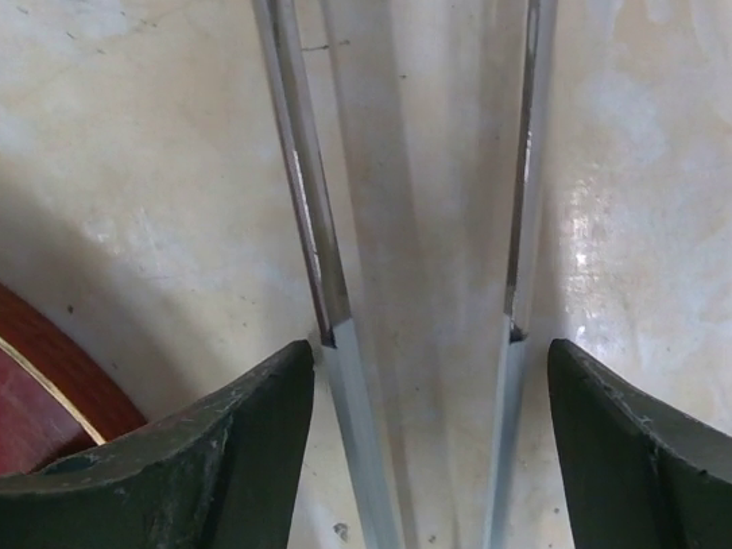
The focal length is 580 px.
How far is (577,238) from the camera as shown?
0.463 feet

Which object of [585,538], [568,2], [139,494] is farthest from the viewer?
[568,2]

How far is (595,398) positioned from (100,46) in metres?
0.137

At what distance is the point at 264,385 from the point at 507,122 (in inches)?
3.23

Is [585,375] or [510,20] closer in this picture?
[585,375]

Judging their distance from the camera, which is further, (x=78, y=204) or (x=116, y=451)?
(x=78, y=204)

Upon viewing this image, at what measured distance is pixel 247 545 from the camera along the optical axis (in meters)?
0.100

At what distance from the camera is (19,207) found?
0.517ft

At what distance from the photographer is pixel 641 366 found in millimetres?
146

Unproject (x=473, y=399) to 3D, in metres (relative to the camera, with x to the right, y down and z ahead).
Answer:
(0.029, 0.034, 0.153)

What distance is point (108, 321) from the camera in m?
0.161

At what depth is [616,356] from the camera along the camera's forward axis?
0.479 feet

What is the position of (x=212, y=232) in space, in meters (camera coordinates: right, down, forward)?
(-0.038, -0.010, 0.153)

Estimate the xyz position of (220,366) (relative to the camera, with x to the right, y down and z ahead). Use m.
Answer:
(-0.038, 0.024, 0.160)

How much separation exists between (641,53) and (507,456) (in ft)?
0.357

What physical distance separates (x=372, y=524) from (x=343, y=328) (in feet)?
0.189

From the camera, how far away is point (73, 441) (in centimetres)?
16.6

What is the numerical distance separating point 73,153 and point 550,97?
0.385ft

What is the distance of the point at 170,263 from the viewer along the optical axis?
6.14 inches

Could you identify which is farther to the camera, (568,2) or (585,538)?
(568,2)

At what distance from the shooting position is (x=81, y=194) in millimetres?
155

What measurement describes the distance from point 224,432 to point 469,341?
3.01 inches

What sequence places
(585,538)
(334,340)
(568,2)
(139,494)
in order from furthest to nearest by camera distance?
(334,340), (568,2), (585,538), (139,494)
